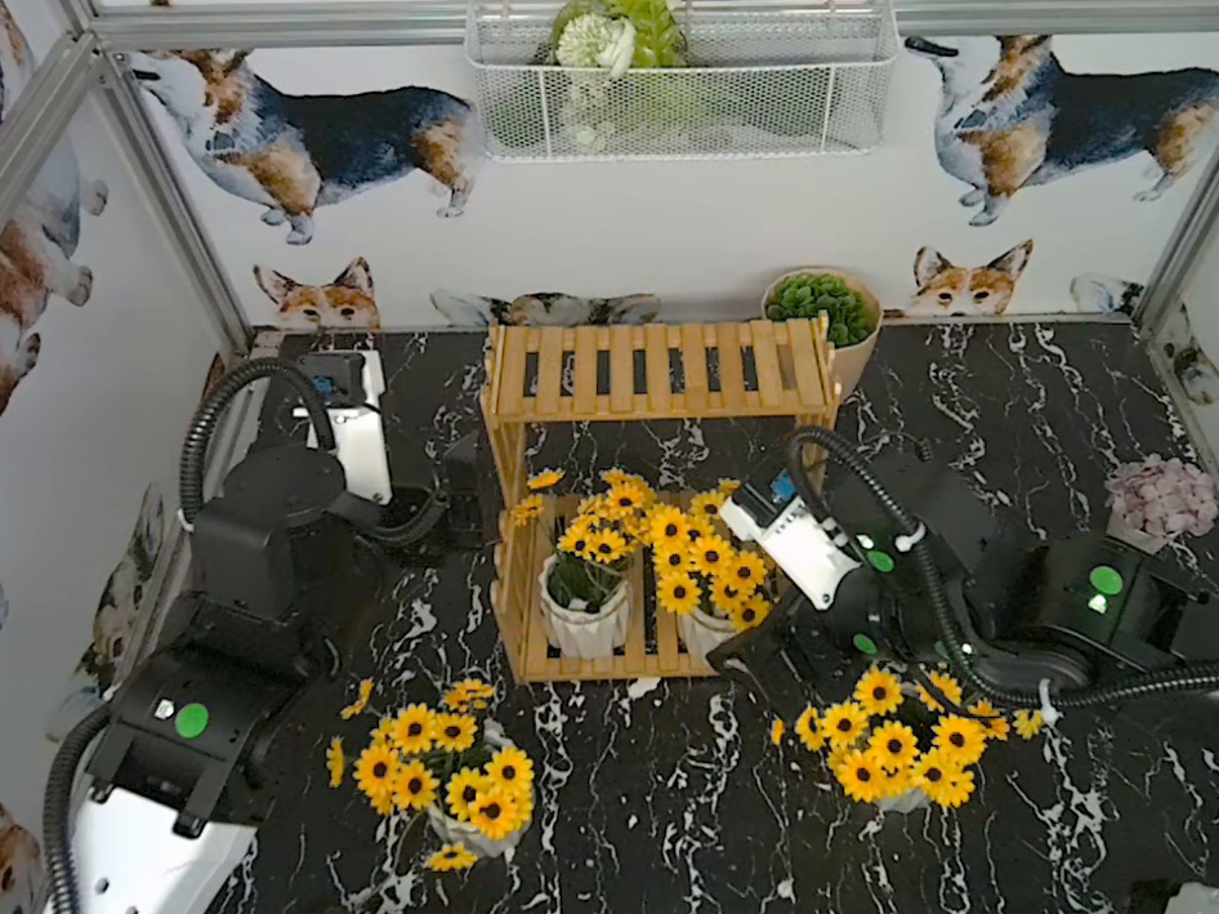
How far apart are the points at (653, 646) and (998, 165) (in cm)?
67.2
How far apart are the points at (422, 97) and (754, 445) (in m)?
0.53
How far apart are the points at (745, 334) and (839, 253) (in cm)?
41.4
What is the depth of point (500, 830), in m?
0.71
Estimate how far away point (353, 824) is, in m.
0.85
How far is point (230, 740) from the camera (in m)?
0.43
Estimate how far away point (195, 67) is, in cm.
99.2
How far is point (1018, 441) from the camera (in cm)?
112.9
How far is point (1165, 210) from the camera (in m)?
1.15
